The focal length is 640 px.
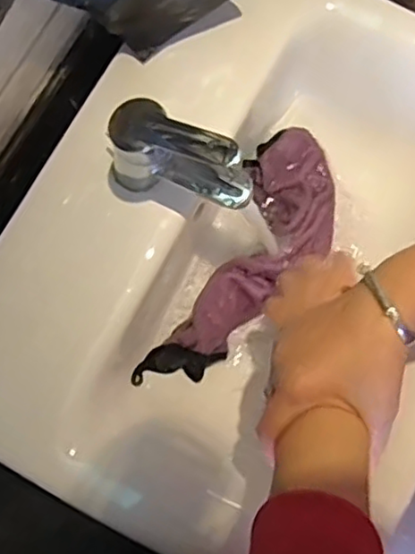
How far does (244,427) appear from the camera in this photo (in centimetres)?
62.7

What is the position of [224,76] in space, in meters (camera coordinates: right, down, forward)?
(0.018, -0.221, 0.695)

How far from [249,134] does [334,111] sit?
9.5 centimetres

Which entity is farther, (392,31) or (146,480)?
(392,31)

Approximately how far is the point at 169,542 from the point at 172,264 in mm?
260

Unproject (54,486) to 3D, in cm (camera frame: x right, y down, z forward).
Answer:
(-12.4, 17.0, 54.0)

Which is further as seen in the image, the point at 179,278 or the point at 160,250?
the point at 179,278

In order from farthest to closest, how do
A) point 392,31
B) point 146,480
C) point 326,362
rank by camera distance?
point 392,31 > point 146,480 > point 326,362

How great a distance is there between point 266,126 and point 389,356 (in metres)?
0.37

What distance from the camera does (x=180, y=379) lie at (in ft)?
2.08

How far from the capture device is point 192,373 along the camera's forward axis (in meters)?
0.64

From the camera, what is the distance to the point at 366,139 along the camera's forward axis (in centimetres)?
66.0

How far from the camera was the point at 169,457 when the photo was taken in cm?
56.7

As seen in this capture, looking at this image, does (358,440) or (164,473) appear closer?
(358,440)

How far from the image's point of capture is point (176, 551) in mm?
526

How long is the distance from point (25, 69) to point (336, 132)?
0.32m

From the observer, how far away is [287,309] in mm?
503

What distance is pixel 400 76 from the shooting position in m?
0.63

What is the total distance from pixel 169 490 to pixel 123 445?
0.06 metres

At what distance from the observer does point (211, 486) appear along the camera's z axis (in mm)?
559

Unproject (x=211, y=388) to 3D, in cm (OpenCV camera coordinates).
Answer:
(0.5, 10.9, 63.4)

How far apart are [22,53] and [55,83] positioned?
1.92 inches

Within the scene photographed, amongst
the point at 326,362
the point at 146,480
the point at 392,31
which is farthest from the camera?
the point at 392,31
